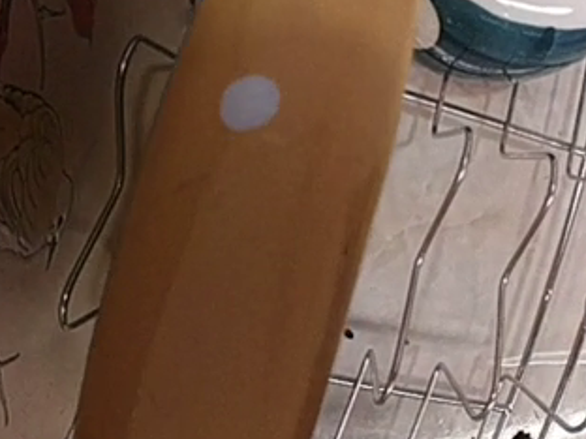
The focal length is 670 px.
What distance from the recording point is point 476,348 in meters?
0.282

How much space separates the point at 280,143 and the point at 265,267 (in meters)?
0.015

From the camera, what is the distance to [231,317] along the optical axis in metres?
0.077

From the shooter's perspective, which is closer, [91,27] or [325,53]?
[325,53]

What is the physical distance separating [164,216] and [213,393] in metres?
0.022

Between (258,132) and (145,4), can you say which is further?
(145,4)

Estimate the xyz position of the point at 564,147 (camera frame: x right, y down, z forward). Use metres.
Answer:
(0.120, -0.030, 0.275)

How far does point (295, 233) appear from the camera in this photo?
77 millimetres

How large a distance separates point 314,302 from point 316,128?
0.81 inches

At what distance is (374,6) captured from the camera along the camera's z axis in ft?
0.262

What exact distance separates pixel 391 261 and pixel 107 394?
20.0cm

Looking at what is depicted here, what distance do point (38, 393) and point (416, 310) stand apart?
155mm

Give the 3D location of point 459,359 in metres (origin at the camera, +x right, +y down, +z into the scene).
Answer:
(0.073, 0.061, 0.281)

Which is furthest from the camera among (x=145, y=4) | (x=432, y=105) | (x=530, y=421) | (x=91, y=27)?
(x=530, y=421)

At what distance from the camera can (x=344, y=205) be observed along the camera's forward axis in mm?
77

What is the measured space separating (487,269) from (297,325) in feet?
0.715

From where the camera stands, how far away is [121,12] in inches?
6.86

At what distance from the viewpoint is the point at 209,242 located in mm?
79

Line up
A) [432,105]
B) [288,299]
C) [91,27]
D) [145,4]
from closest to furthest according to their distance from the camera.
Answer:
[288,299]
[91,27]
[145,4]
[432,105]

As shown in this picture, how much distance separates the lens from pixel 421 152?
265 mm

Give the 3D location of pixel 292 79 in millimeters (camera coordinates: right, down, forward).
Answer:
(0, -17, 80)

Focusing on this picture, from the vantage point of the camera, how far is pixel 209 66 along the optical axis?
8.3cm

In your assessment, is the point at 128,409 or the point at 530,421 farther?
the point at 530,421
